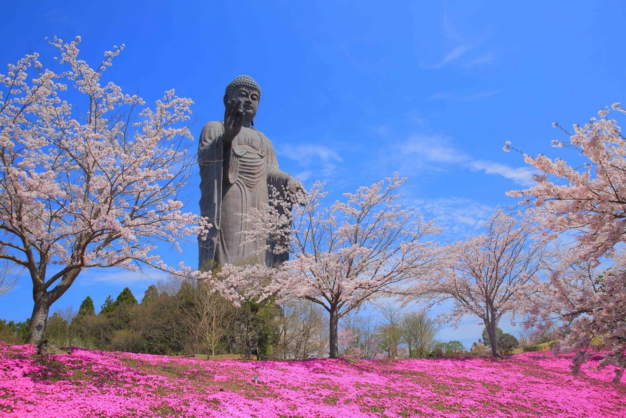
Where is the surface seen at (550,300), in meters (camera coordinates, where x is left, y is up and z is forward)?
(-3.69, -1.41, 6.60)

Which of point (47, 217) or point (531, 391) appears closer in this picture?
point (47, 217)

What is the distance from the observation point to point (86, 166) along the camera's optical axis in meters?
7.86

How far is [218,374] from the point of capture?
8.94 meters

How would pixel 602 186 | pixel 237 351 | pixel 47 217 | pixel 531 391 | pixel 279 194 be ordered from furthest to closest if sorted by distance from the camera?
pixel 279 194 > pixel 237 351 > pixel 531 391 > pixel 47 217 > pixel 602 186

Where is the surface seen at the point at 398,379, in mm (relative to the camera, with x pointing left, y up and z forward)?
(-2124, -4260, 10586)

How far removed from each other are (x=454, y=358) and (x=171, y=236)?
1226 cm

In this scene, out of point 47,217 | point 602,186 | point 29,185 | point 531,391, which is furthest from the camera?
point 531,391

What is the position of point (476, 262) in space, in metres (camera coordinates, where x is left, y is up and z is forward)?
(-7.04, -2.30, 18.28)

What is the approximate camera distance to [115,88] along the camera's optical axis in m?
8.79

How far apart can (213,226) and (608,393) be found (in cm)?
1462

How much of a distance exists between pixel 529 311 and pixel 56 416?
6666 millimetres

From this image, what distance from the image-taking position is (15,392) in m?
5.62

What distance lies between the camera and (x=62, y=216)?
8102 mm

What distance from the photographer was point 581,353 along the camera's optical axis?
18.2 feet

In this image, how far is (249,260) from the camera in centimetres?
1730

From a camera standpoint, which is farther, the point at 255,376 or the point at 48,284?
the point at 255,376

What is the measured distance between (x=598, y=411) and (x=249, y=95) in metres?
17.9

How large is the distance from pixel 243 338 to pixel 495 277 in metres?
10.8

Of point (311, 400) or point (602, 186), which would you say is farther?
point (311, 400)

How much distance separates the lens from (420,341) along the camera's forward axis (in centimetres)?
2520

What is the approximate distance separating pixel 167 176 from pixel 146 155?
0.53m

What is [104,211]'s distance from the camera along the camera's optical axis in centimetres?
726
